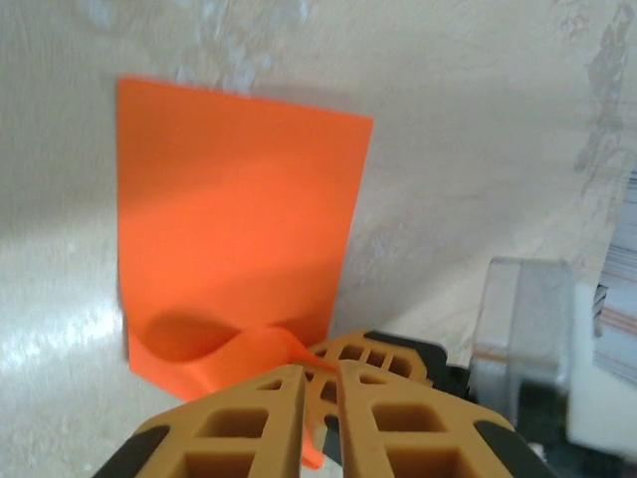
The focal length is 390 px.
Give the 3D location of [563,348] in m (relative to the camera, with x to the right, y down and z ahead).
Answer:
(0.064, 0.029, 0.099)

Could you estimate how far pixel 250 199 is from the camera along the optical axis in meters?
0.151

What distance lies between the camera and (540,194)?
336 millimetres

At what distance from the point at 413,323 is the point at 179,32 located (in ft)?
0.705

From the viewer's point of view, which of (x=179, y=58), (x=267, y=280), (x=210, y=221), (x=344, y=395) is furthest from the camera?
(x=267, y=280)

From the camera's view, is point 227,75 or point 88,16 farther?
point 227,75

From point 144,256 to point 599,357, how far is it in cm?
78.4

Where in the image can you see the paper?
[239,209]

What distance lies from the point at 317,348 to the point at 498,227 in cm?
19.1

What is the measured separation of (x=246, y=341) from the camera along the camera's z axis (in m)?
0.168

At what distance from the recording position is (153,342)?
14.1 cm

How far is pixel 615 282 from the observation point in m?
0.603

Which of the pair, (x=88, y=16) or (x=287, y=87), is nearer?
(x=88, y=16)

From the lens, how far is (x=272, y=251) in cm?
16.5

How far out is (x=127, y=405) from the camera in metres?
0.144

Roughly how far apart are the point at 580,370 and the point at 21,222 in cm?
15.3

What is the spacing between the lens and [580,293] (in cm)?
11.1

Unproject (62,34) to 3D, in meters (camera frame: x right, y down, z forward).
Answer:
(-0.066, -0.053, 0.101)
